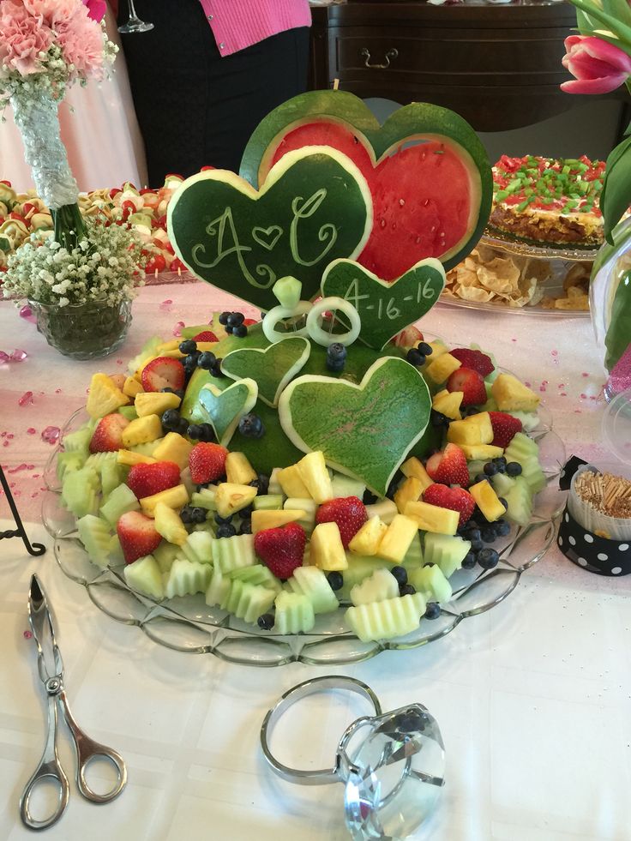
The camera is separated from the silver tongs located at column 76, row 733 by 30.3 in.
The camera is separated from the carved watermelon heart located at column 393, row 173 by 36.8 in.
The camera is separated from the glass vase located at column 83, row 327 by 44.8 in.
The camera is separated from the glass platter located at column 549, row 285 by 49.9 in.
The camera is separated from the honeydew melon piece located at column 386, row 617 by 31.4 in.
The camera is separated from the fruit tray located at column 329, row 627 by 32.5 in.
